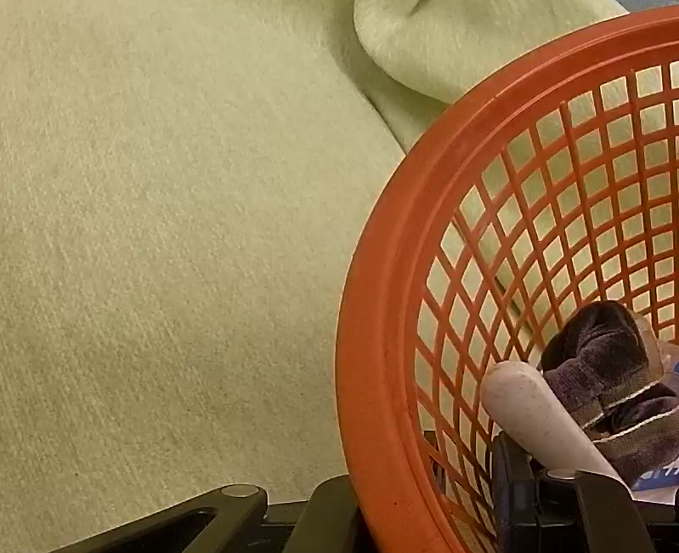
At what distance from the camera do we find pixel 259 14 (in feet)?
1.505

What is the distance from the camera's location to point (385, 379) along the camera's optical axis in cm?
10.8

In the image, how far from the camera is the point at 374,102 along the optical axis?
49.2cm

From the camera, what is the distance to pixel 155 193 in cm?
25.7

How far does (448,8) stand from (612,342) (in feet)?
1.199

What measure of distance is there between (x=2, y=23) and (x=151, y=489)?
0.241 metres

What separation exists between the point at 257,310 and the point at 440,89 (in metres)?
0.269

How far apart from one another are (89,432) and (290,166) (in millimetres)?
202

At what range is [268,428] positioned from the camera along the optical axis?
20.5cm

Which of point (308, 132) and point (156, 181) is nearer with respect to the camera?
point (156, 181)

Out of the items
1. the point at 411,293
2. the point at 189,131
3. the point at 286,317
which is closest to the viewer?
the point at 411,293

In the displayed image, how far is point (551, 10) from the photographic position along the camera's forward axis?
0.389 m

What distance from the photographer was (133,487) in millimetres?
164

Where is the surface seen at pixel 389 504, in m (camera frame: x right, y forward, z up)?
(0.007, 0.091, -0.034)

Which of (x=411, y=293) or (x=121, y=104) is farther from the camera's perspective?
(x=121, y=104)

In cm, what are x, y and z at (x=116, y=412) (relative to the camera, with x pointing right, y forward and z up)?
(-6.7, 17.8, -3.8)

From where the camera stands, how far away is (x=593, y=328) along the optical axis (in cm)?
18.1

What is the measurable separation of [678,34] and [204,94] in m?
0.240

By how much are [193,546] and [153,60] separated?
0.999 ft

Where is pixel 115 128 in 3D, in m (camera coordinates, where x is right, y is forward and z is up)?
(-0.103, 0.271, 0.065)

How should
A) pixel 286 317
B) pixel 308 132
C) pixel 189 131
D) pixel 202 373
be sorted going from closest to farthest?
pixel 202 373 < pixel 286 317 < pixel 189 131 < pixel 308 132

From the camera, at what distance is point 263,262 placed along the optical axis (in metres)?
0.267

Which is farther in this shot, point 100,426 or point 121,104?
point 121,104
